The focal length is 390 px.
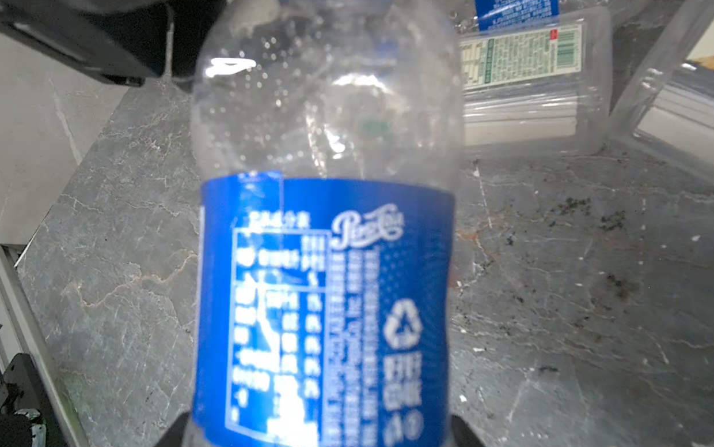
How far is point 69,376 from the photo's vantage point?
35.2 centimetres

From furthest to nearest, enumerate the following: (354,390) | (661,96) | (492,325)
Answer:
1. (492,325)
2. (661,96)
3. (354,390)

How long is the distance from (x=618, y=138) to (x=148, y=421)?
373 mm

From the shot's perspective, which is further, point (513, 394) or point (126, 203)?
point (126, 203)

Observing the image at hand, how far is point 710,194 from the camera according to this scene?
208 millimetres

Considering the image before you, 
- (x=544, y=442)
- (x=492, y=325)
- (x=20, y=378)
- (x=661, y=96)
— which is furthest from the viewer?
(x=20, y=378)

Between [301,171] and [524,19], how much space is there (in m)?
0.223

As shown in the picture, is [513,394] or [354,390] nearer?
[354,390]

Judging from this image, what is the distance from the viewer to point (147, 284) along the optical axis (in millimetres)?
348

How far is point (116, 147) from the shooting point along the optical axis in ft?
1.469

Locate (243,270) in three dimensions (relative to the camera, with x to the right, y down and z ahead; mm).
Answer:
(-19, 7, 61)

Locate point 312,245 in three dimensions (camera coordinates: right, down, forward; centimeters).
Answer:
(-0.7, 0.3, 5.8)

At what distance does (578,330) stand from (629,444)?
0.156ft

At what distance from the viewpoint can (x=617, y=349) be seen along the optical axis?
0.661 feet

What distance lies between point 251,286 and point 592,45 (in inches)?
8.05

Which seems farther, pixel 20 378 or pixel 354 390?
pixel 20 378

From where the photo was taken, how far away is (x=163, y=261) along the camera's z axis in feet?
1.146

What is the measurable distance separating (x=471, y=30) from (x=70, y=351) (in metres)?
0.439

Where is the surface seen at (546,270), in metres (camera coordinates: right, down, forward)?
(0.102, 0.024, 0.224)

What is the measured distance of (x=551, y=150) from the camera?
226 mm

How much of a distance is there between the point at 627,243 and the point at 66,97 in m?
0.647

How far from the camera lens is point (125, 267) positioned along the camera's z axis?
36.9 centimetres

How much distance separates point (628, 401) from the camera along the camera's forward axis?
0.637 ft
